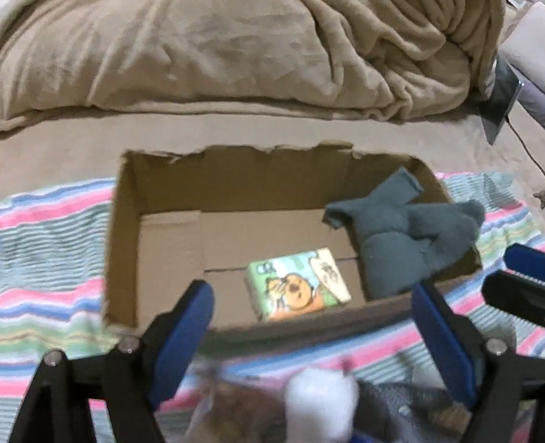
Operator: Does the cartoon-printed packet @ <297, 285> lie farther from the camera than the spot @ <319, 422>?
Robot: Yes
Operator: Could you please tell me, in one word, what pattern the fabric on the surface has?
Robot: Striped
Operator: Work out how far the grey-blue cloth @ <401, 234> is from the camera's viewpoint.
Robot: 8.5in
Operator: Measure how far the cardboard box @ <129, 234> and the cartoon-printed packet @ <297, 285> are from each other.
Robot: 4.9in
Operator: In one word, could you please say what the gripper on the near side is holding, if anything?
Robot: Nothing
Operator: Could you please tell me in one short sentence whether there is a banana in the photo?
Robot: No, there is no banana in view.
